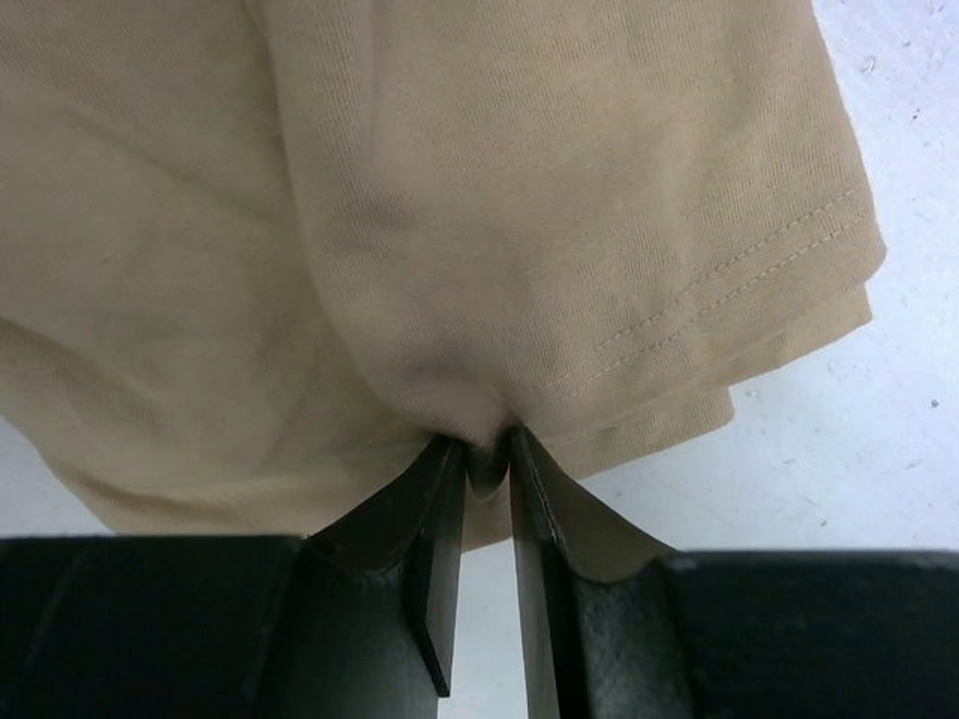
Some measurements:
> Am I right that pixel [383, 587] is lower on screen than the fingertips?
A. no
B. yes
B.
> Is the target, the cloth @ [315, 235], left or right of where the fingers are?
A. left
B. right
A.
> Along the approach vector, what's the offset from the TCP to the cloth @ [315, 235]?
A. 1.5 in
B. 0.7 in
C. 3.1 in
B.
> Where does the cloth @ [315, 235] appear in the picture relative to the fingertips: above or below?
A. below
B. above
B.
